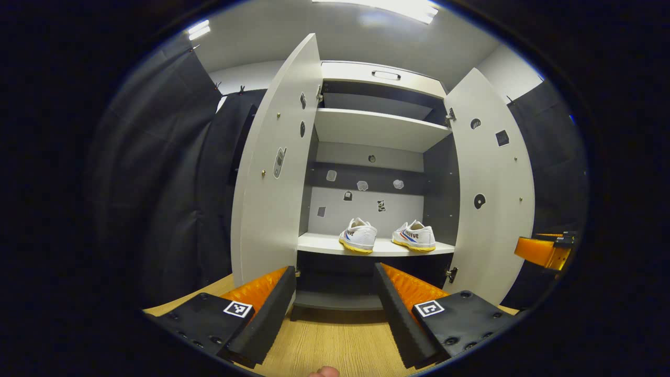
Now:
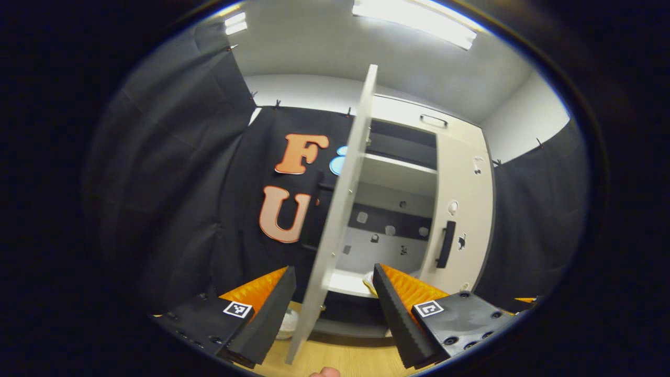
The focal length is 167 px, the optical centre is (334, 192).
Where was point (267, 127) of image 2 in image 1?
[233, 112]
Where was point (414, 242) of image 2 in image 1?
[391, 196]
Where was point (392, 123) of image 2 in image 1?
[344, 80]
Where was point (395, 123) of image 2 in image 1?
[347, 80]
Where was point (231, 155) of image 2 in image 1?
[201, 143]
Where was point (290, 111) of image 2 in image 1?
[254, 94]
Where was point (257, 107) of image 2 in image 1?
[223, 95]
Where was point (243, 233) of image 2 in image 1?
[223, 217]
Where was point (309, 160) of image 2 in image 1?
hidden
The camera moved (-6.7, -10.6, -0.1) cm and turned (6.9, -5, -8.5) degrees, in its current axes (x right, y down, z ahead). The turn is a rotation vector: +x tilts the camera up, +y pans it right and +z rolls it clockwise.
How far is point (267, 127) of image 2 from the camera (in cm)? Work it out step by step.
Same point in image 1: (233, 112)
Lens distortion: too large to triangulate
Depth by eye ≈ 105.7 cm
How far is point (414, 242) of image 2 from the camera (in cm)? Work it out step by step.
Same point in image 1: (391, 196)
Lens distortion: too large to triangulate
Depth by eye ≈ 63.7 cm
